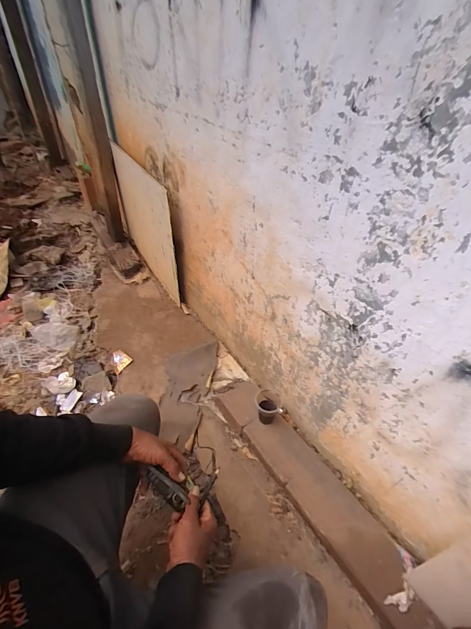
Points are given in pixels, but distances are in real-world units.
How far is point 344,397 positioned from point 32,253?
6.073 feet

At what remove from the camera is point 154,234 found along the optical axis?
123.6 centimetres

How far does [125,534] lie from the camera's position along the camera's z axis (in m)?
0.745

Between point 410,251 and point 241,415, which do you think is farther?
point 241,415

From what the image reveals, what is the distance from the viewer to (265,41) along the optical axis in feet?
1.623

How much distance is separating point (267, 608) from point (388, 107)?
0.709 m

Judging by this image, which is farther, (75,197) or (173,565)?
(75,197)

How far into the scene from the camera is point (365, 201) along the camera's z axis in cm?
44.7

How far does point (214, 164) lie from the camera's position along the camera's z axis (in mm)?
747

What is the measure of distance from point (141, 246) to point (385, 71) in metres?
1.309

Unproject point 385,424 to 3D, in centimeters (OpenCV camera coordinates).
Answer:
(29.1, 21.3, 58.2)

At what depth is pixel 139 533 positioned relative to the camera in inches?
29.41

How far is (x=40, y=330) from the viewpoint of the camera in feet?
4.217

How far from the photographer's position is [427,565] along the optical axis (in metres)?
0.564

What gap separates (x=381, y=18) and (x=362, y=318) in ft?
1.317

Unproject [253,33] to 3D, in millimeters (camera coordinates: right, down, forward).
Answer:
(31, -478, 509)

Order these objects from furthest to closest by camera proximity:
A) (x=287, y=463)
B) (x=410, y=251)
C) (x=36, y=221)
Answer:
1. (x=36, y=221)
2. (x=287, y=463)
3. (x=410, y=251)

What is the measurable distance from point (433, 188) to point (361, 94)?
0.520 ft

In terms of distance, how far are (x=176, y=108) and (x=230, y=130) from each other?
275 mm

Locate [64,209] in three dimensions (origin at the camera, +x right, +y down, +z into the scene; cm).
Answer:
(-123.9, -75.8, 216.2)

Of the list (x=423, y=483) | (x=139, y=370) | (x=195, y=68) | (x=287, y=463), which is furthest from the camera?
(x=139, y=370)

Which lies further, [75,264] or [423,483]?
[75,264]

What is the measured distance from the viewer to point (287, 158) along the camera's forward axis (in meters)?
0.539
